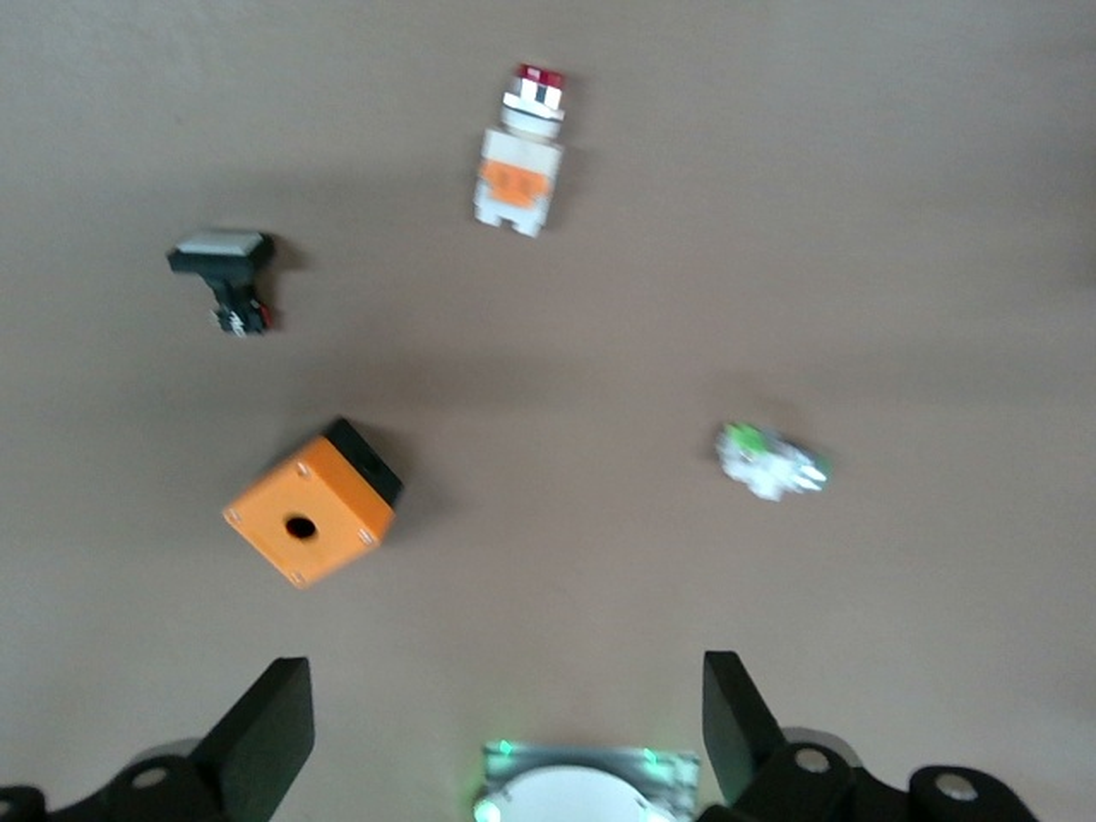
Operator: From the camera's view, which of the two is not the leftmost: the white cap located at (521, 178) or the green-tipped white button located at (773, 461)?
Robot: the green-tipped white button
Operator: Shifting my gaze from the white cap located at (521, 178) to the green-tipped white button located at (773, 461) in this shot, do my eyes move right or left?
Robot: right
